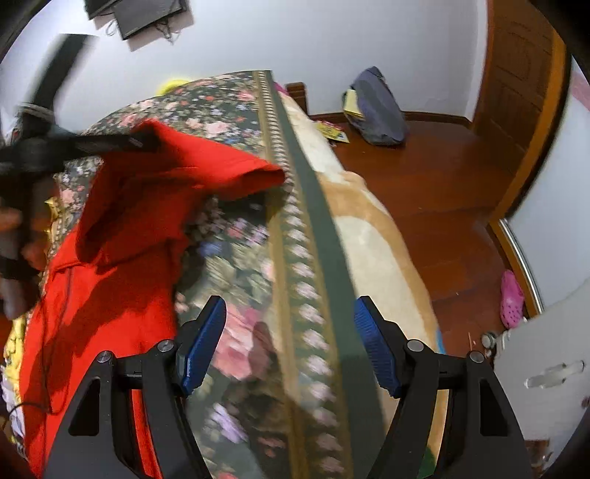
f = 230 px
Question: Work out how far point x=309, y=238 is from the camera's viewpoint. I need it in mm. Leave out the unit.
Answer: 204

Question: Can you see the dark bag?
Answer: Yes

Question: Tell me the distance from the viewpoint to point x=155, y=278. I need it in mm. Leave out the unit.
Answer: 178

